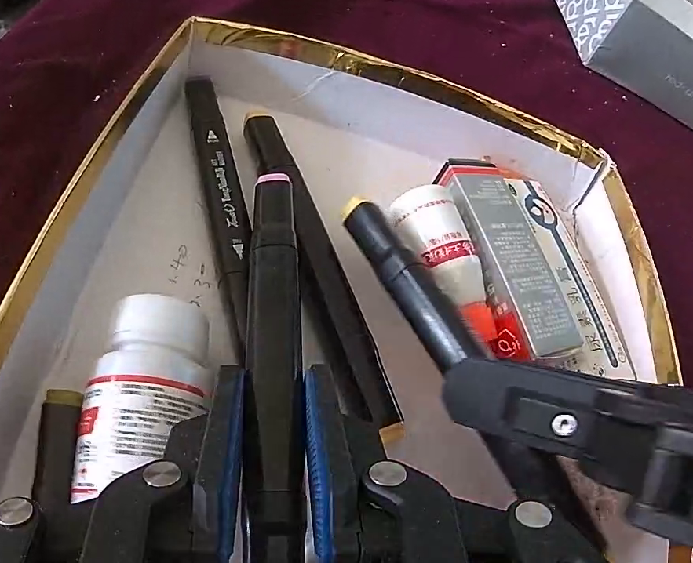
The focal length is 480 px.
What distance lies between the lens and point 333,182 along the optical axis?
200 millimetres

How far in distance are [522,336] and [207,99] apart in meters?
0.16

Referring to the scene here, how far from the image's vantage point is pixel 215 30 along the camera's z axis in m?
0.18

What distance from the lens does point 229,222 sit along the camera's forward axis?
0.16 metres

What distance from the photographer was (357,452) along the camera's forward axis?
88mm

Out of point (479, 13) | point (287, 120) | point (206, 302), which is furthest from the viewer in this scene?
point (479, 13)

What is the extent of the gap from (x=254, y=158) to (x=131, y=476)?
0.14 meters

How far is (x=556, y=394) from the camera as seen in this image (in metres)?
0.10

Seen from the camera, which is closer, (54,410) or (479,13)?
(54,410)

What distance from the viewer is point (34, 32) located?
0.20m

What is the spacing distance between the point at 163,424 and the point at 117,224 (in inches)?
3.42

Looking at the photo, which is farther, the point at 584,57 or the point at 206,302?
the point at 584,57

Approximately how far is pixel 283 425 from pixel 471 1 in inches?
16.48

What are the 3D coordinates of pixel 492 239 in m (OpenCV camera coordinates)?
(0.056, -0.015, 0.176)

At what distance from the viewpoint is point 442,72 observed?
0.29 m

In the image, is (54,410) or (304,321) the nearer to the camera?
(54,410)

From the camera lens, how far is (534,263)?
17.7 cm

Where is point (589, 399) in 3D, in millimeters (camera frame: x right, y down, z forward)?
(53, 25, 93)

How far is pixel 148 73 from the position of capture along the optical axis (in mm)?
150

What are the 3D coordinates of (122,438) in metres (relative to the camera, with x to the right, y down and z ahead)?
(-0.050, 0.037, 0.097)

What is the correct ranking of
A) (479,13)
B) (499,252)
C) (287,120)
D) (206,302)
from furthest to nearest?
1. (479,13)
2. (287,120)
3. (499,252)
4. (206,302)

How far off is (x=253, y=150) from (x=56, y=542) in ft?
0.53

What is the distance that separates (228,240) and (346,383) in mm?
60
